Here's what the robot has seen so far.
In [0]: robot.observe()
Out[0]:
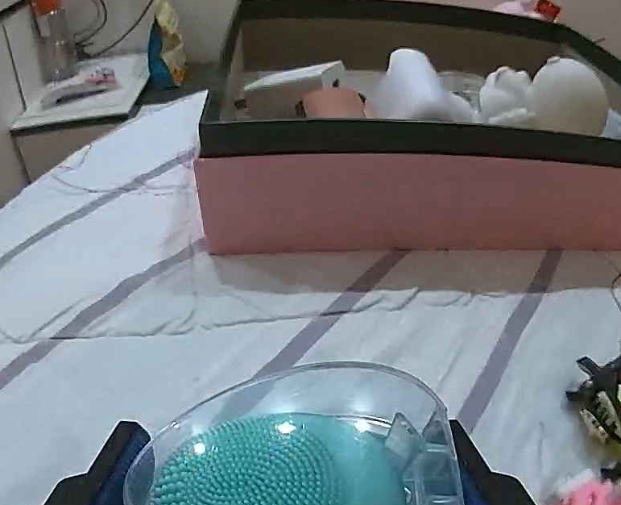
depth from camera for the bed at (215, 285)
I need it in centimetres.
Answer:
Roughly 18.7 centimetres from the viewpoint.
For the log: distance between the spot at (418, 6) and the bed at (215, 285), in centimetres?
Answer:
About 29.2 centimetres.
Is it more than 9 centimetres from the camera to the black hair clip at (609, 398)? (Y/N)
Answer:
Y
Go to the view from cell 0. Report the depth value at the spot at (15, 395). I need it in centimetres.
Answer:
Somewhere near 14.1 centimetres.
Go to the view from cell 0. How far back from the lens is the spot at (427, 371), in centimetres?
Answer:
Depth: 15.9 centimetres.
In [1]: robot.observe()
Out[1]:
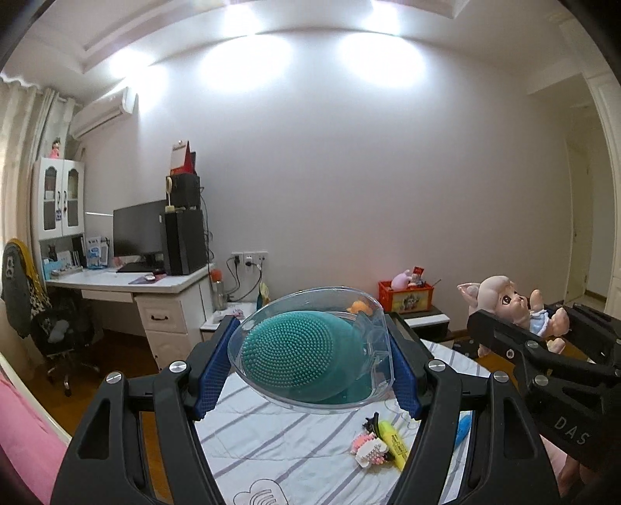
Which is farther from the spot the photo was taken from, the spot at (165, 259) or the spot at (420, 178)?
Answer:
I'd go with the spot at (420, 178).
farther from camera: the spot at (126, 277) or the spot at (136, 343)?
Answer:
The spot at (136, 343), I'd say.
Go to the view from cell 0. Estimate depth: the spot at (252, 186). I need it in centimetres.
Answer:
The spot at (252, 186) sits about 18.5 centimetres away.
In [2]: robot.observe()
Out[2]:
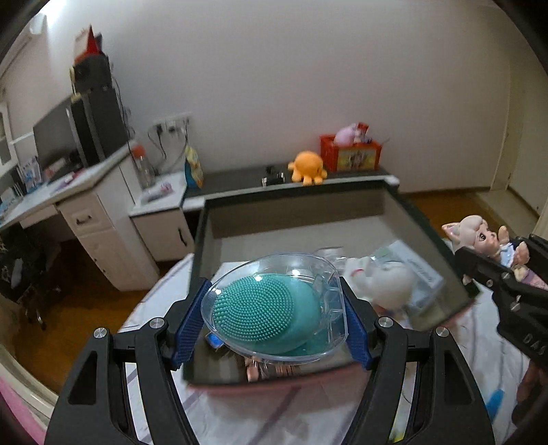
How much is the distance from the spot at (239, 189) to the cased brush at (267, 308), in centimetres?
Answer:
97.1 centimetres or so.
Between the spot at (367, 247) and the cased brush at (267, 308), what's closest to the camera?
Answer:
The cased brush at (267, 308) is closer.
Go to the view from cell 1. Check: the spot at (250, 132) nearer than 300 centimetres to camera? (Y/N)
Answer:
Y
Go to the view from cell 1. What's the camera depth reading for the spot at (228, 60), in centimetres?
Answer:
It's about 131.5 centimetres away.
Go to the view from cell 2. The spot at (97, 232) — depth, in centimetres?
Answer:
Its depth is about 74.8 centimetres.
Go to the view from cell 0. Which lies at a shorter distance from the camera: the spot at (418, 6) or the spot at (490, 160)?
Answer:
The spot at (490, 160) is nearer the lens.
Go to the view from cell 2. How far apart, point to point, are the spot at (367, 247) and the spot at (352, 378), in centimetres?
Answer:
My estimate is 16.8 centimetres.
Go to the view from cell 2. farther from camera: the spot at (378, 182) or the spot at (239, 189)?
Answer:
The spot at (239, 189) is further.
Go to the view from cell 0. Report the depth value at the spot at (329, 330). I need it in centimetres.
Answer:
Looks like 17.2 centimetres.
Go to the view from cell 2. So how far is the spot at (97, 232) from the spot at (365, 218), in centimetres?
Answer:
Best guess: 104.9 centimetres.
